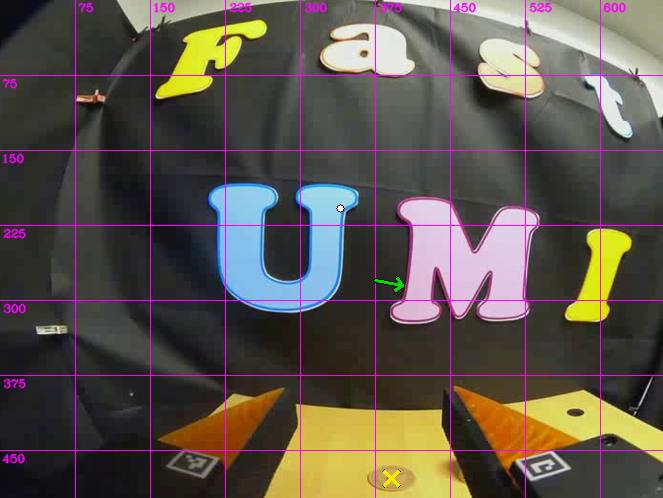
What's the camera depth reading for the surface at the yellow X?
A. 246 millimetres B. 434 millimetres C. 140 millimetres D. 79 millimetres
B
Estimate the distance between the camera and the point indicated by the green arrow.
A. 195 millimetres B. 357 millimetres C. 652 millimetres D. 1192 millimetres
C
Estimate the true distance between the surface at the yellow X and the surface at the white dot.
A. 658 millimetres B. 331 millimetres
A
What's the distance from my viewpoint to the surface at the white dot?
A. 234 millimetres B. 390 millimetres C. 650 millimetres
C
